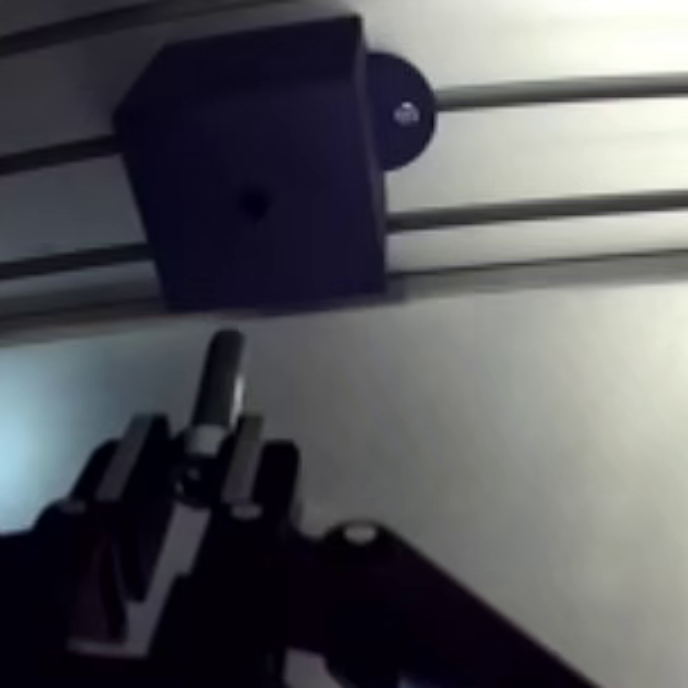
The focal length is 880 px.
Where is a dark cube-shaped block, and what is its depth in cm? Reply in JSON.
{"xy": [241, 114], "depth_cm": 24.7}
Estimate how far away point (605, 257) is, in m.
0.35
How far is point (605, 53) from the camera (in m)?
0.30
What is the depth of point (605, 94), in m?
0.31
